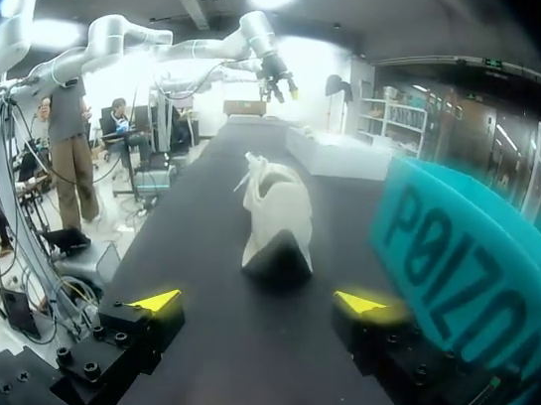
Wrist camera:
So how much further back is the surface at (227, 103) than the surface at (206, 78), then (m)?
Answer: 2.30 metres.
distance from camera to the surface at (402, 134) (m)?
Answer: 3.31 metres.
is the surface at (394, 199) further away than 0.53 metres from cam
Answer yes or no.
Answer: No.
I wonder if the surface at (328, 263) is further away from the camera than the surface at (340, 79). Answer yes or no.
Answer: No.
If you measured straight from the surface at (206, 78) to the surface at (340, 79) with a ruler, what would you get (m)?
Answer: 3.82 metres.
